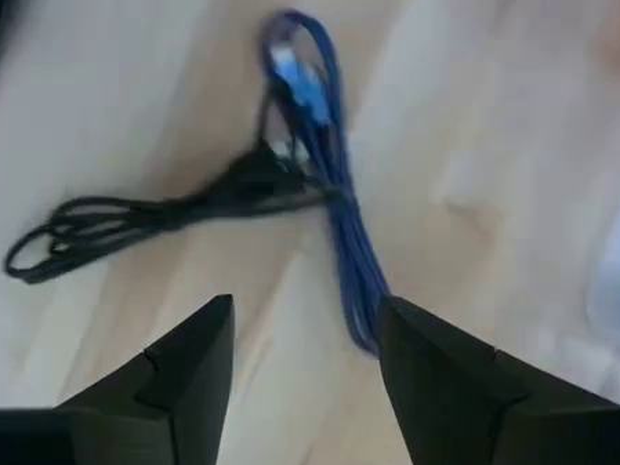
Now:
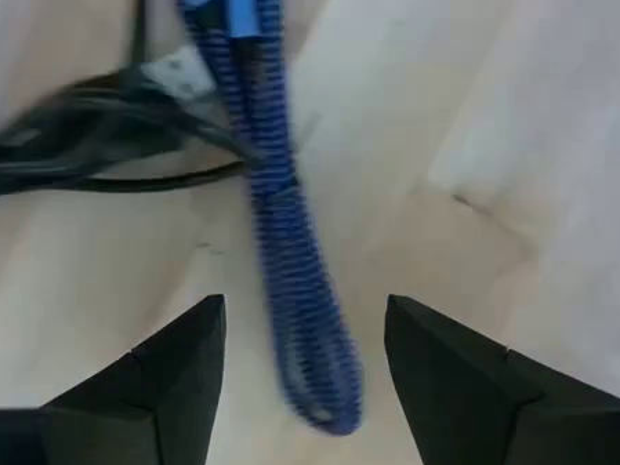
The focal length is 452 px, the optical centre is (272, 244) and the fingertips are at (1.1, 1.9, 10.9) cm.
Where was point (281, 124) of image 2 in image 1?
[345, 173]
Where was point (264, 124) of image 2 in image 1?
[340, 175]
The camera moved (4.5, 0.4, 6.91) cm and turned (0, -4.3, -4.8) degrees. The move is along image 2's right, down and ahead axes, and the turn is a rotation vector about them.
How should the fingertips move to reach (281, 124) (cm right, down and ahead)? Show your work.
Same point in image 1: (345, 173)
Lens distortion: small
Corrected for the turn = (345, 173) rotated by (0, 4.3, 4.8) degrees = (386, 180)
Parallax in x = 386 - 281 = 105 px
Pixels from centre = 386 - 272 = 114 px
Depth = (focal length * move right - pixels from centre * move ahead) / parallax = (452 * 4.5 - 114 * 6.91) / 105 = (2034 - 787.74) / 105 = 1246.26 / 105 = 11.9 cm
Right of the camera = (x - centre x) * depth / focal length = (281 - 272) * 11.9 / 452 = 0.2 cm
Down from the camera = (y - centre y) * depth / focal length = (124 - 244) * 11.9 / 452 = -3.2 cm
From the fingertips = (right, down, depth) - fingertips = (0.2, -3.2, 11.9) - (1.1, 1.9, 10.9) = (-0.9, -5.1, 1.0) cm
Between the fingers? no
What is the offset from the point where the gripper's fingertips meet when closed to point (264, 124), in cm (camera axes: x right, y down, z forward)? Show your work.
Same point in image 1: (340, 175)
Lens distortion: small
Corrected for the turn = (340, 175) rotated by (0, 4.3, 4.8) degrees = (381, 181)
Parallax in x = 381 - 264 = 117 px
Pixels from centre = 381 - 272 = 109 px
Depth = (focal length * move right - pixels from centre * move ahead) / parallax = (452 * 4.5 - 109 * 6.91) / 117 = (2034 - 753.19) / 117 = 1280.81 / 117 = 10.9 cm
Right of the camera = (x - centre x) * depth / focal length = (264 - 272) * 10.9 / 452 = -0.2 cm
Down from the camera = (y - centre y) * depth / focal length = (124 - 244) * 10.9 / 452 = -2.9 cm
From the fingertips = (right, down, depth) - fingertips = (-0.2, -2.9, 10.9) - (1.1, 1.9, 10.9) = (-1.3, -4.8, 0.0) cm
Between the fingers? no
